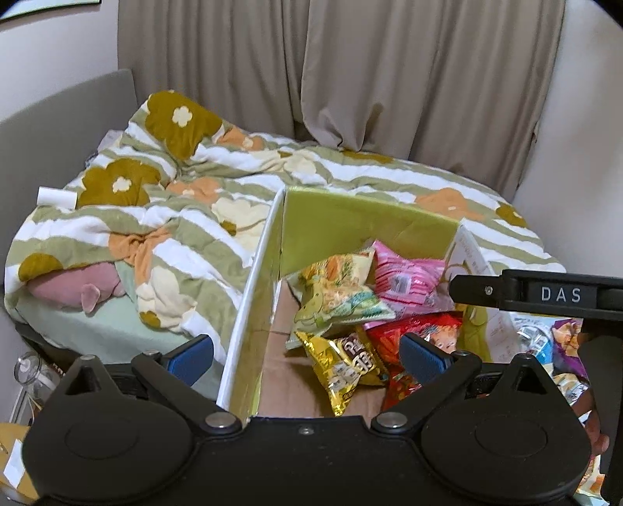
i need the depth for pixel (460, 232)
Round it. Reply in plain English.
Pixel (460, 232) appears at a camera distance of 35 cm.
How far is pixel (312, 318) located from pixel (543, 346)? Round it. Reply in plain English.
Straight-line distance, pixel (312, 318) to pixel (543, 346): 31 cm.
What's nearer the camera in this picture, pixel (257, 116) or pixel (543, 346)? Reply in plain English.
Of the two, pixel (257, 116) and pixel (543, 346), the one nearest the camera is pixel (543, 346).
What's the depth to pixel (182, 320)? Round it. Reply in plain English.
The distance from the camera to pixel (182, 320) is 55 cm.
i need the depth for pixel (312, 318)
Round it. Reply in plain English.
Measured from the camera, pixel (312, 318) is 29 cm away.
Between pixel (315, 73) and pixel (256, 385), which is at greater depth? Reply in plain English.
Of pixel (315, 73) and pixel (256, 385), the one farther from the camera is pixel (315, 73).
